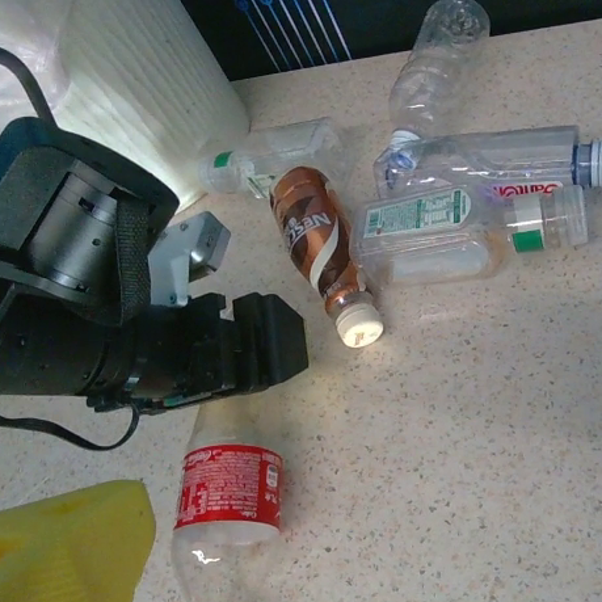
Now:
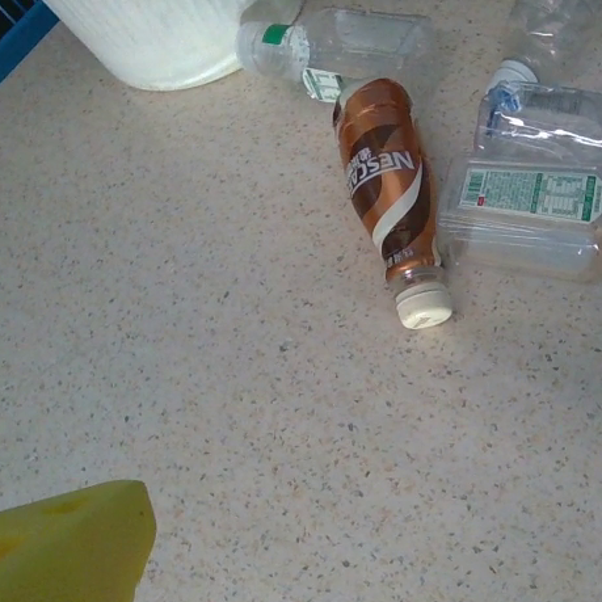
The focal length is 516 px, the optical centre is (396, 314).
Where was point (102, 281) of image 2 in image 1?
hidden
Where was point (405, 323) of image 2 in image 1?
[346, 341]
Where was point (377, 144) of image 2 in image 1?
[299, 213]
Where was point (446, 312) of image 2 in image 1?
[378, 326]
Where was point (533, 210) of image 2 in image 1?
[417, 226]
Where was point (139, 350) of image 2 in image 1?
[147, 423]
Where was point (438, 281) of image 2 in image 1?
[366, 302]
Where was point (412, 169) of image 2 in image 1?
[329, 224]
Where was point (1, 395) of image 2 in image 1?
[41, 488]
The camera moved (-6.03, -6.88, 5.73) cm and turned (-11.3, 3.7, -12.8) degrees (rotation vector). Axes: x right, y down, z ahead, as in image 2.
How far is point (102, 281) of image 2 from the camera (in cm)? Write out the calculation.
In image 1: hidden, so can't triangulate
Depth by eye ~ 39.1 cm
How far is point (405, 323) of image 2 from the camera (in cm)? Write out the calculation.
In image 1: (346, 341)
Lens distortion: small
With the camera's turn undone = (346, 341) rotated by (11.3, -3.7, 12.8) degrees = (318, 223)
Shift in y = 223 - 323 = -100 px
Pixels from centre = 223 - 314 = -91 px
Depth = (focal length * move down - pixels from centre * move ahead) / shift = (516 * (-6.88) - (-91) * 5.73) / (-100) = (-3550.08 - (-521.43)) / (-100) = -3028.65 / (-100) = 30.3 cm
